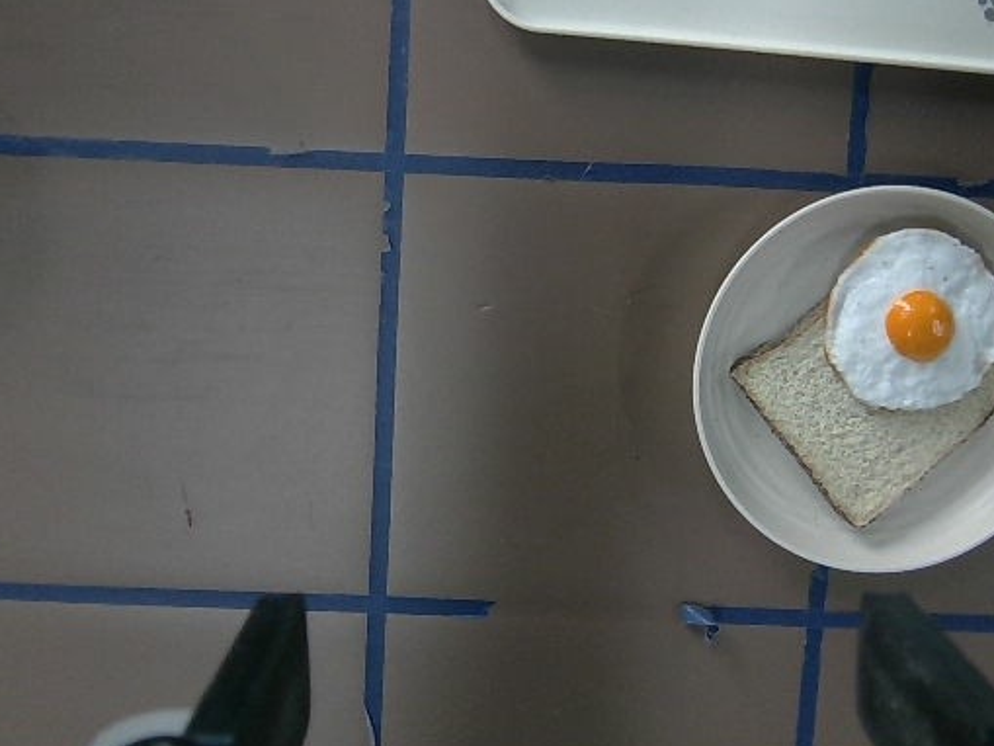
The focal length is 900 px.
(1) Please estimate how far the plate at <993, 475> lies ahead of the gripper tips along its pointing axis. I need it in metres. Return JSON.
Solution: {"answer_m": 0.312}
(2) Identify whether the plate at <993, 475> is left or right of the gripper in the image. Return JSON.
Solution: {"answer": "right"}
